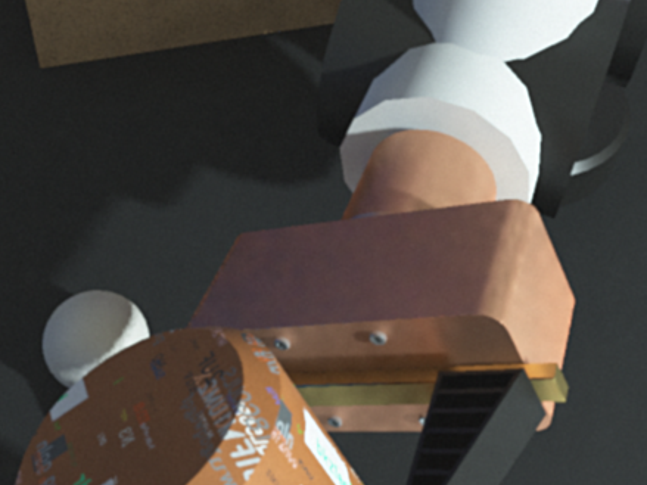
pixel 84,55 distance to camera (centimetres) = 59
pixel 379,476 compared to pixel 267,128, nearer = pixel 379,476
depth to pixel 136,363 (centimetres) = 23
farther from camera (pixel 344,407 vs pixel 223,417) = pixel 344,407
